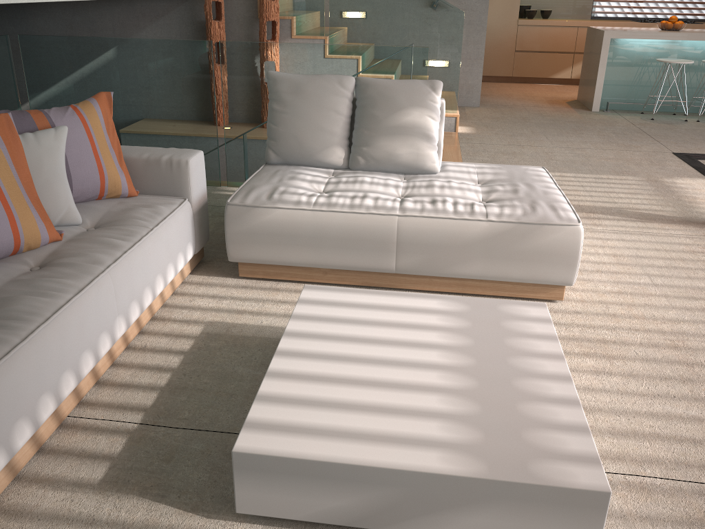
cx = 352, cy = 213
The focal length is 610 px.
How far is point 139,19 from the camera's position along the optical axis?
5.94 metres

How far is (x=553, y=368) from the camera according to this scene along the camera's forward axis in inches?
72.6

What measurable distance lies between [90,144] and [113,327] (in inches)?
35.0

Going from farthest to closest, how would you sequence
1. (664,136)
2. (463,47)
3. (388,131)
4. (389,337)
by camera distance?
(463,47), (664,136), (388,131), (389,337)

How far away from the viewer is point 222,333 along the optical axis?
245 centimetres

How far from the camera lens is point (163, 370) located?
222cm

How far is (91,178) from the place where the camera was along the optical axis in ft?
8.59

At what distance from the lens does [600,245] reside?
11.0 ft

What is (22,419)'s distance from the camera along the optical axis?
5.45 ft

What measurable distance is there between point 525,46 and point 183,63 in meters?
6.23

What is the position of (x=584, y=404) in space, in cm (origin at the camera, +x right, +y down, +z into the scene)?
(79, 65, 207)

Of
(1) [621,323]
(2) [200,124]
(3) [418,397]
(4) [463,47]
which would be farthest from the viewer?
(4) [463,47]

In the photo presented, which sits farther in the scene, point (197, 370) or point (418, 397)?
point (197, 370)

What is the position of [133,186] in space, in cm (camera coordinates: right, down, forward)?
(-99, -12, 275)

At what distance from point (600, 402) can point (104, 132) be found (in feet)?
7.45

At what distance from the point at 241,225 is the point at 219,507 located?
1350 millimetres

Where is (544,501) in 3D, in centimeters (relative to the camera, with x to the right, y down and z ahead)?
(45, 68, 143)

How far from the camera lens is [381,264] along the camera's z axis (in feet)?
8.99

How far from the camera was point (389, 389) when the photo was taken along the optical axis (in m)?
1.73

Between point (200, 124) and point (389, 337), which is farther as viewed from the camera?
point (200, 124)

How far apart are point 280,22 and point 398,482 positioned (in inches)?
198

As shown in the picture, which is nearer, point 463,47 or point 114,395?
point 114,395

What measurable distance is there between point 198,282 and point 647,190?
3199 millimetres
